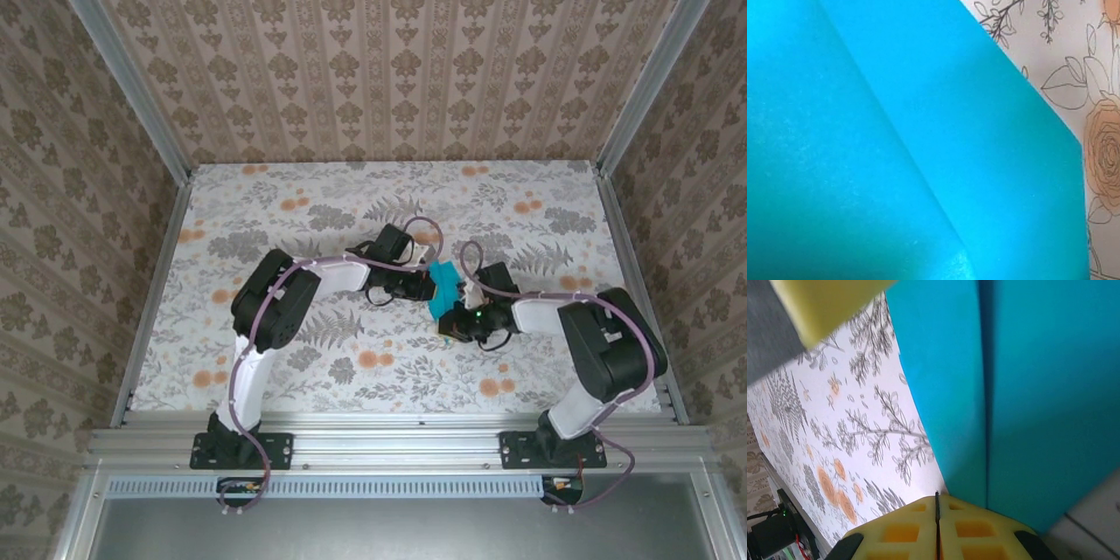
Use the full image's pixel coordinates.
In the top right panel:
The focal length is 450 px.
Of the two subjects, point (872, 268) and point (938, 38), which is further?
point (938, 38)

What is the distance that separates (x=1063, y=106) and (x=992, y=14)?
0.127 ft

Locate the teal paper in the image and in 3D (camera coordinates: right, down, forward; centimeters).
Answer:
(857,171), at (-1.5, 0.6, 8.4)

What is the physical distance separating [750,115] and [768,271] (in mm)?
26

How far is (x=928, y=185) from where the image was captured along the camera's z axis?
9.8cm

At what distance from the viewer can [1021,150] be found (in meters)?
0.121

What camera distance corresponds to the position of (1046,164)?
127 millimetres

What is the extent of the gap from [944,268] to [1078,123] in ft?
0.250

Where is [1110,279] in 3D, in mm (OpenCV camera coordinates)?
(62, 49, 153)

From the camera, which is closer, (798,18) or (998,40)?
(798,18)

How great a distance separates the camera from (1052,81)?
140 millimetres

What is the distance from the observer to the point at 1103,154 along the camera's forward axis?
157mm

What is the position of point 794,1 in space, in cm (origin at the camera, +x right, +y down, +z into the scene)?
(-2.4, -2.4, 7.9)

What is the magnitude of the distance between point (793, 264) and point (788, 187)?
0.014 metres

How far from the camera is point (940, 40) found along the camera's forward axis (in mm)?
107

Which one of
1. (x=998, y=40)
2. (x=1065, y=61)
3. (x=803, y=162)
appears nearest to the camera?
(x=803, y=162)

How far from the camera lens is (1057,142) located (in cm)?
13.1

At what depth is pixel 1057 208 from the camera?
5.09 inches
